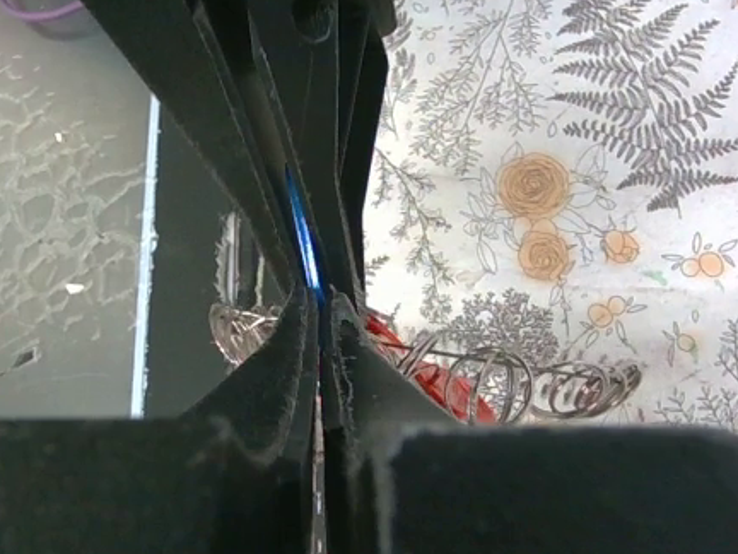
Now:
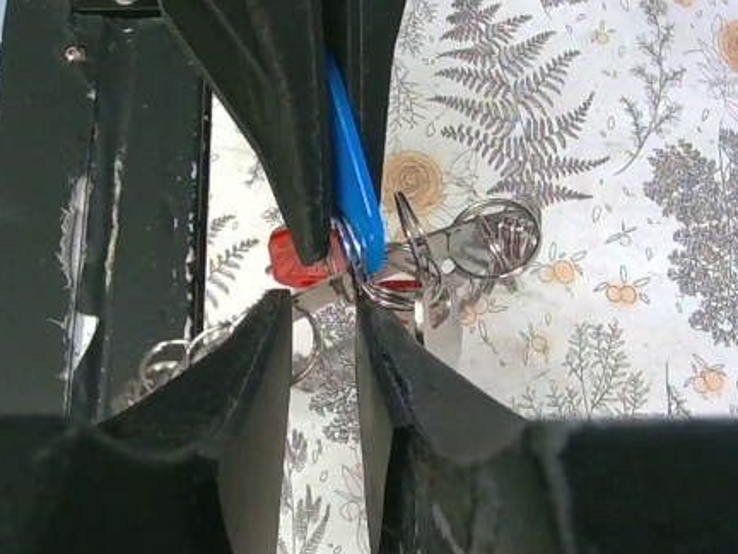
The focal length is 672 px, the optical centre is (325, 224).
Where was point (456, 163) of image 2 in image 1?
[582, 160]
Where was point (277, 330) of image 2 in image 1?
on the gripper
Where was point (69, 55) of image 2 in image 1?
hidden
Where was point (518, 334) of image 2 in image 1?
[661, 333]
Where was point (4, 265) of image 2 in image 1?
[175, 297]
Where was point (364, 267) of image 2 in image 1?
moved
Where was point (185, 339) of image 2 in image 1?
hidden
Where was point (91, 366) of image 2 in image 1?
hidden
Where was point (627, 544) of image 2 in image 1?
on the gripper
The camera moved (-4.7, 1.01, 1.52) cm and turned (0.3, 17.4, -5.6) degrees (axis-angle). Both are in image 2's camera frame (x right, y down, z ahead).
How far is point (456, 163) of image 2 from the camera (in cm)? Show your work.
Match in image 1: (582, 160)
Lens distortion: small
With the camera's turn undone = (582, 160) rotated by (-0.3, -17.4, 5.6) degrees = (371, 182)
Shift in x = 371 − 456 = -85 px
Pixels from centre = 371 − 325 = 46 px
Depth = (focal length × move right − pixels from centre × move ahead) ÷ shift = (672 × (-4.7) − 46 × 1.52) ÷ (-85) = (-3158.4 − 69.92) ÷ (-85) = -3228.32 ÷ (-85) = 38.0 cm
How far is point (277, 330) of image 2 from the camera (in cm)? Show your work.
Match in image 1: it moves with the camera, so can't triangulate
Estimated depth ≈ 11.9 cm
